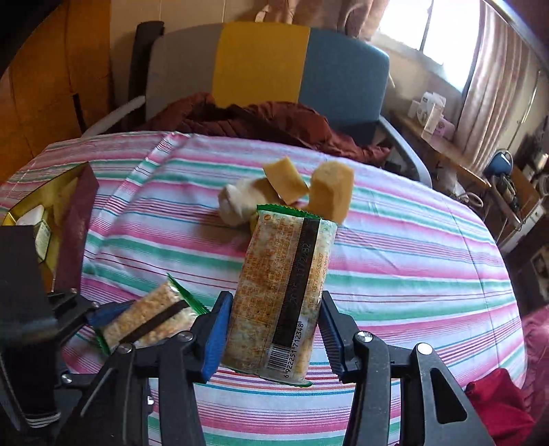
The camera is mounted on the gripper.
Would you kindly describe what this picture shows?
A black gripper is at a packet of round, biscuit-like items over a table with a striped cloth, with other items on the table and a multicoloured chair behind it.

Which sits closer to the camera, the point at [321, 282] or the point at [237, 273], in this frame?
point at [321, 282]

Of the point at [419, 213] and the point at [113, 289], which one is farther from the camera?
point at [419, 213]

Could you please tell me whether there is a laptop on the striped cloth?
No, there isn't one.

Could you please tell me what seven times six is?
Forty-two.

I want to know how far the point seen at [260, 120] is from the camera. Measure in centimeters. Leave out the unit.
45.3

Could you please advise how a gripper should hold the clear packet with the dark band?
Grip it gently by its two long sides, using only light pressure so the contents don't get crushed.

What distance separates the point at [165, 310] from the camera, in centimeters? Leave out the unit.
16.0

